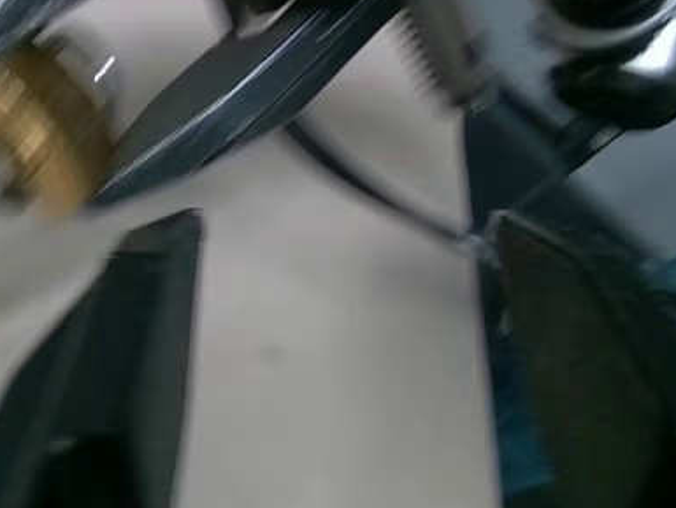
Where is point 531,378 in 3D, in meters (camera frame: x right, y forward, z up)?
(0.025, 0.094, -0.016)

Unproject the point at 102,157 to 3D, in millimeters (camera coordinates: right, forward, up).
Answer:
(-39, 111, 16)

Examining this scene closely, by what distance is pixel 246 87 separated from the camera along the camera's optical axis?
115mm

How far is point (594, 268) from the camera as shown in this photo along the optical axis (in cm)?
8.3

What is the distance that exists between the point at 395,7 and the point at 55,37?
6.5cm

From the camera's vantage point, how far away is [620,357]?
73mm

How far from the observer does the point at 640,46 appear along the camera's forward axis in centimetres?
32.0

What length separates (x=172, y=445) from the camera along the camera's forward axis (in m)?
0.080

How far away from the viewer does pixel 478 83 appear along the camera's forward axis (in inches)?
5.47

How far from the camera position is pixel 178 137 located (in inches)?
4.46

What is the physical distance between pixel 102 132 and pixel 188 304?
0.109 ft

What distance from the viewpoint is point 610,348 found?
7.5 cm

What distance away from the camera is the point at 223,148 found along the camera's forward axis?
0.385 ft

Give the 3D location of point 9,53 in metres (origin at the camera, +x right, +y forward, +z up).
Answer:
(-0.050, 0.100, 0.030)
